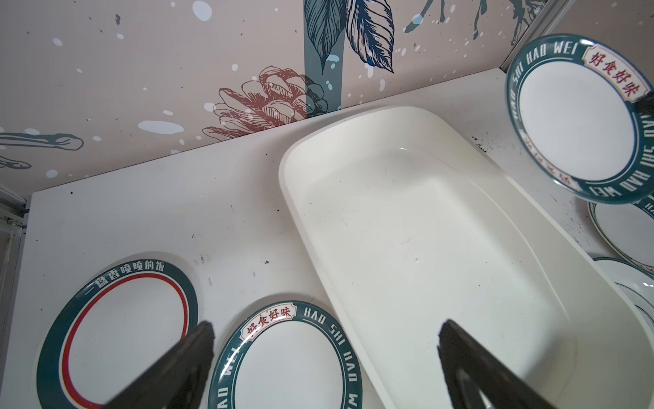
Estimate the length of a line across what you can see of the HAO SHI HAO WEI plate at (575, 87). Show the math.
True size ≈ 16.1 cm
Opposite edges: (580, 36), (580, 195)
Size in pixels = 195 − 36 = 159 px
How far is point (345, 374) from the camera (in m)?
0.292
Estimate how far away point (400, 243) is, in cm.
38.3
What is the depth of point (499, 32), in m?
0.594
